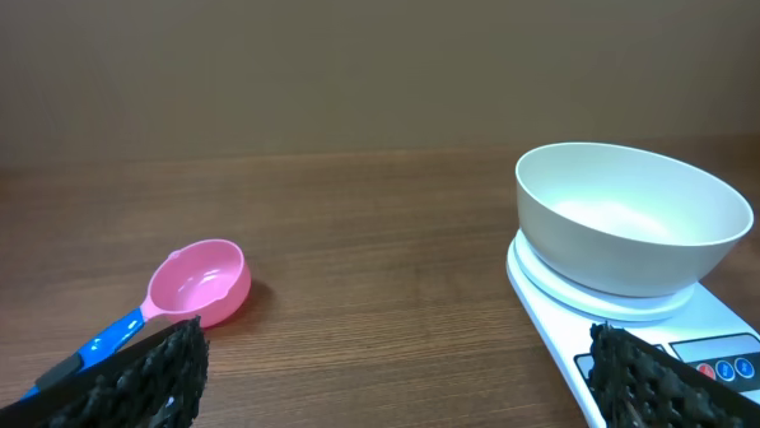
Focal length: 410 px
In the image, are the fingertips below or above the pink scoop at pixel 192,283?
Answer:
Below
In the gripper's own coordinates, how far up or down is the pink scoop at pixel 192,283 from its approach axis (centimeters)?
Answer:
Down: 14.4 cm
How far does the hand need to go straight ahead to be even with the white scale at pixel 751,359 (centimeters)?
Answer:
About 13.3 cm
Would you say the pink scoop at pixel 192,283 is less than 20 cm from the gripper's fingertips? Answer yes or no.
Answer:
No
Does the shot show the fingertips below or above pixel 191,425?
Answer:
Above
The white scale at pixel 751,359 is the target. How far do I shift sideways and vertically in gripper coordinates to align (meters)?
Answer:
Right: 0.236 m and down: 0.149 m
